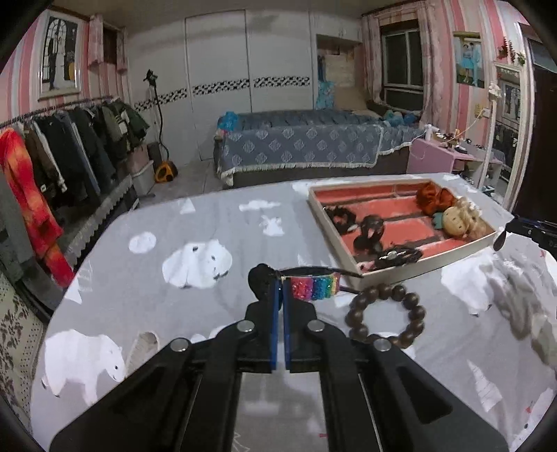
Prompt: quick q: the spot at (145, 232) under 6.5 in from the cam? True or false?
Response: False.

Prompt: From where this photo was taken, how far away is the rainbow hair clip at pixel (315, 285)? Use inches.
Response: 5.3 in.

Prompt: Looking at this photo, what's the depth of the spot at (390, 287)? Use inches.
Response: 8.9 in.

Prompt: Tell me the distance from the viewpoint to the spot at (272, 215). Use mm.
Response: 398 mm.

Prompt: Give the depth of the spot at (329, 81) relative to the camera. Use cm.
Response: 295.4 cm.

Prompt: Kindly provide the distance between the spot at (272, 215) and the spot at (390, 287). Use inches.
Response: 9.6 in.

